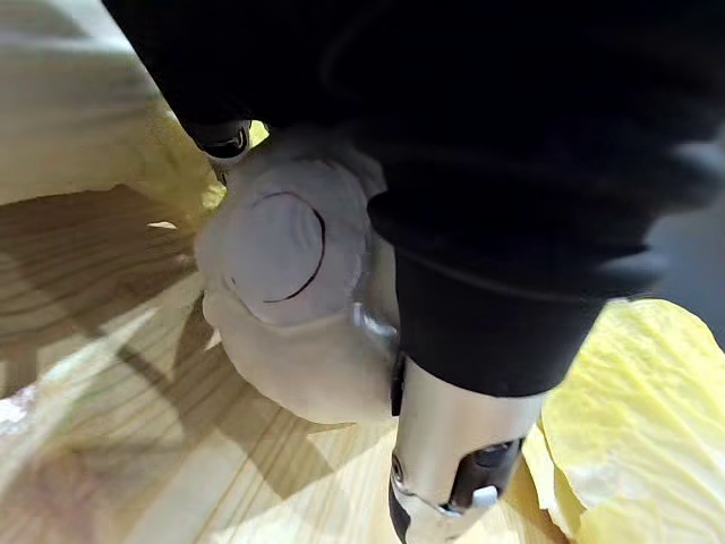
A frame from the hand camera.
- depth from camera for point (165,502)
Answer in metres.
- 0.106 metres
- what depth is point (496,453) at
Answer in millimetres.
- 61 millimetres
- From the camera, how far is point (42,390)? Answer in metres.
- 0.105 metres
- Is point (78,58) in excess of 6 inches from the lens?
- No
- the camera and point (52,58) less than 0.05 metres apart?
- No
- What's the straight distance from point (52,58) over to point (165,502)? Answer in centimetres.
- 12.5 centimetres
